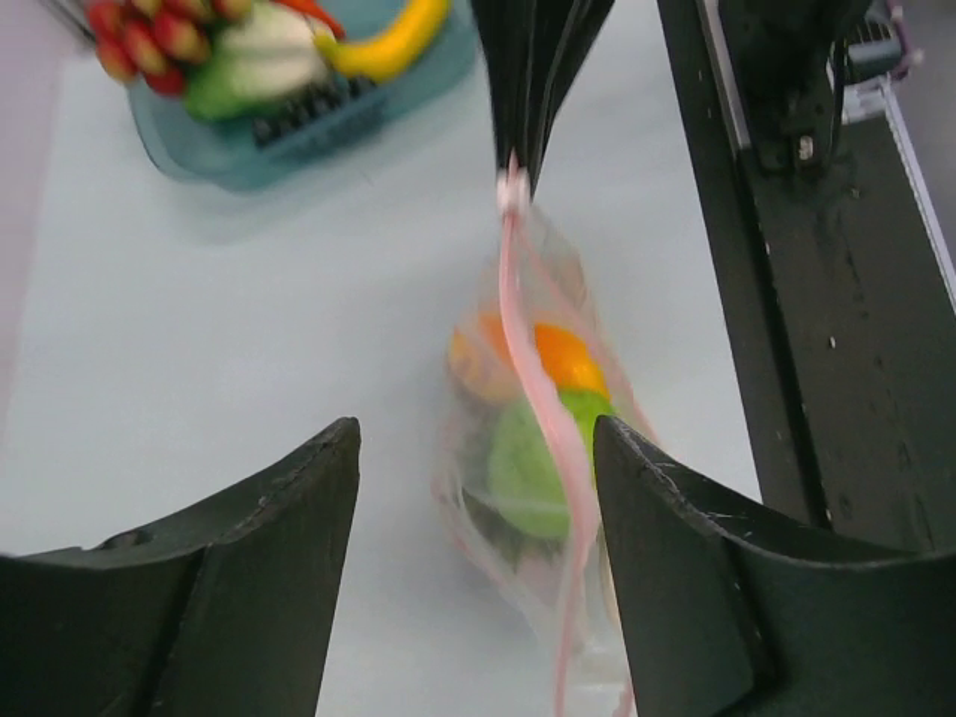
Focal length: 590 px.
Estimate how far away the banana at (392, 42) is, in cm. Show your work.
Real span ≈ 11.9 cm
Endpoints: (330, 65), (442, 24)
Span in the image = √((442 − 330)² + (65 − 24)²) = 119 px
Depth = focal length × real span ÷ span in the image = 590 × 11.9 ÷ 119 = 59.0 cm
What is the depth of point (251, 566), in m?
0.081
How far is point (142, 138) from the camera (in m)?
0.564
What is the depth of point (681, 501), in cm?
9.3
